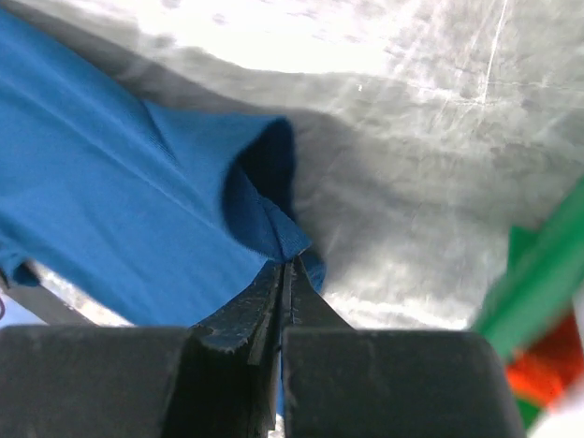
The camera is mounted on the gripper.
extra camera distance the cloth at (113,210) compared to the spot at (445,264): 123 mm
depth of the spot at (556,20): 108 mm
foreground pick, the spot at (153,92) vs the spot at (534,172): The spot at (534,172)
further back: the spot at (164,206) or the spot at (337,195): The spot at (164,206)
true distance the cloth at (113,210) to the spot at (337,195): 202 mm
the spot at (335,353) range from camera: 32 mm
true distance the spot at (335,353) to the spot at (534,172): 136 mm
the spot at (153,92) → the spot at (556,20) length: 189 mm
